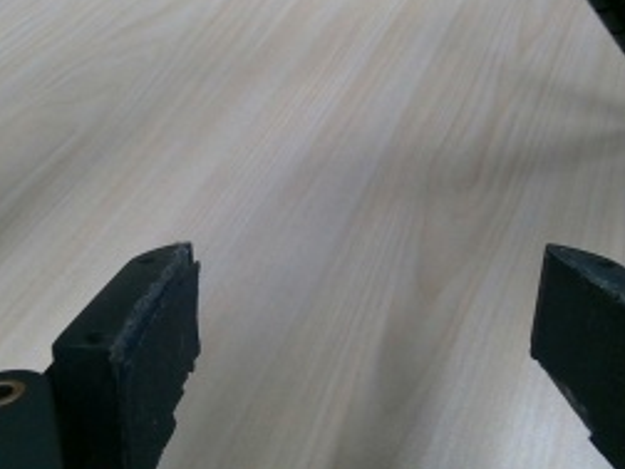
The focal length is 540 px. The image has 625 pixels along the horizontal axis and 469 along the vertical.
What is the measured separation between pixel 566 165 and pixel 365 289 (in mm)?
104

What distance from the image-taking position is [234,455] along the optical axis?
0.496ft

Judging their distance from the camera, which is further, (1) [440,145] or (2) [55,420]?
(1) [440,145]

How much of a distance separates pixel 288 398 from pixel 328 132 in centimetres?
11.5

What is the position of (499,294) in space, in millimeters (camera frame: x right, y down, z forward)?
(64, 20, 182)

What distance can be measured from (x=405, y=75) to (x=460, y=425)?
16.2 centimetres

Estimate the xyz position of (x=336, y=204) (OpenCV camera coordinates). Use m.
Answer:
(0.009, -0.011, 0.206)

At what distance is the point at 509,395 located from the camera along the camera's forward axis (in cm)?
16.1

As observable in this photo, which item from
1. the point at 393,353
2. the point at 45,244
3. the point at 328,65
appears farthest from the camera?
the point at 328,65

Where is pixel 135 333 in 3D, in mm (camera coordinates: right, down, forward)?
(-24, 13, 73)

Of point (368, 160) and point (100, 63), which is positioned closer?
point (368, 160)

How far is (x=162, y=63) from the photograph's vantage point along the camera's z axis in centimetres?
25.7

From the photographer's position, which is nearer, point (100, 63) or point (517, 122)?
point (517, 122)

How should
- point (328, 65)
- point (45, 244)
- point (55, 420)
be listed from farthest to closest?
point (328, 65)
point (45, 244)
point (55, 420)

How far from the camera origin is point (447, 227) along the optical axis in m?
0.20

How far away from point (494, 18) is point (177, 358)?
0.26 meters

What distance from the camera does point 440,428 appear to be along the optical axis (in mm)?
156

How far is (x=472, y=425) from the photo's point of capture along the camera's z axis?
6.13 inches

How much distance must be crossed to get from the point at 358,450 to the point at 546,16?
24.5cm

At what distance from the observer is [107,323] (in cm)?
7.3

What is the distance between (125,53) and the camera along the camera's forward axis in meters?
0.26

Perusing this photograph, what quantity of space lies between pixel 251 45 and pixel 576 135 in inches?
6.12

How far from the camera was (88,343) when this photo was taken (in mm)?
69
